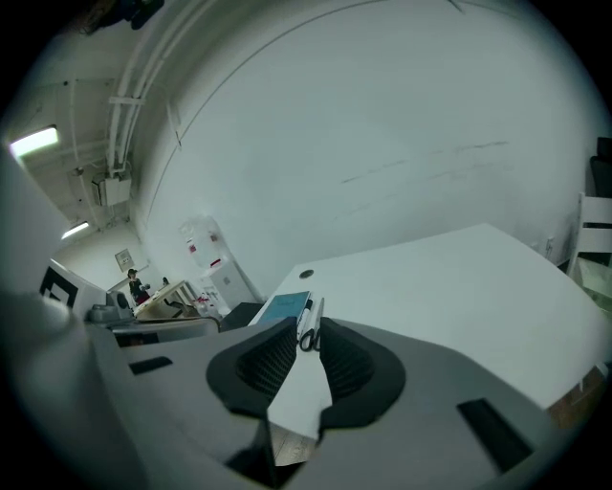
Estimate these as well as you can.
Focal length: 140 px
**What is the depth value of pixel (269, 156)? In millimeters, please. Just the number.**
771

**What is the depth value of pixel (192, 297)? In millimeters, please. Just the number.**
2136

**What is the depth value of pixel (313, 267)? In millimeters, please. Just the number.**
659

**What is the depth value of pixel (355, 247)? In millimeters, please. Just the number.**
814

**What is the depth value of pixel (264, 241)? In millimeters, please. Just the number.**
1049

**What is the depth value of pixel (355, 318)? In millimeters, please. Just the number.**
317

